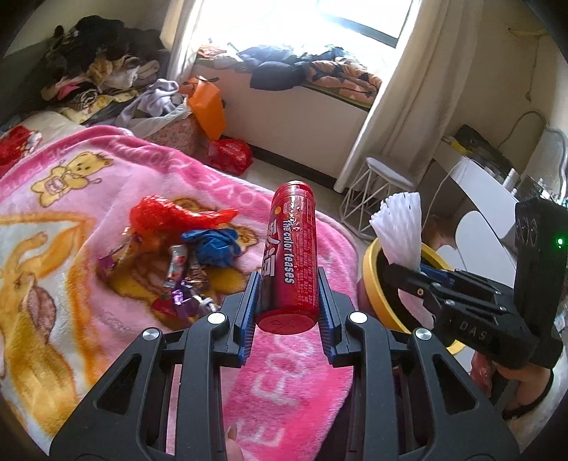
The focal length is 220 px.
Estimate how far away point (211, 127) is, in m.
1.341
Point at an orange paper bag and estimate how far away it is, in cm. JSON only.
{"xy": [208, 102], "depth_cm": 119.5}
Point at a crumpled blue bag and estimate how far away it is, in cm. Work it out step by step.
Location: (217, 244)
Endpoints: (210, 229), (212, 266)
Size in pixels = sqrt((212 - 210)^2 + (266 - 229)^2) = 37 px
True size: about 4.5 cm
Depth = focal length * true size / size in pixels = 220 * 4.5 / 37 = 26.8 cm
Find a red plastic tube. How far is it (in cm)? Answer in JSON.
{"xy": [289, 262], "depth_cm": 9.8}
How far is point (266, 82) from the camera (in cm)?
125.1
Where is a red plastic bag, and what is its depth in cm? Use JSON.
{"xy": [167, 216], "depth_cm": 24.1}
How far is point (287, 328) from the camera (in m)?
0.096
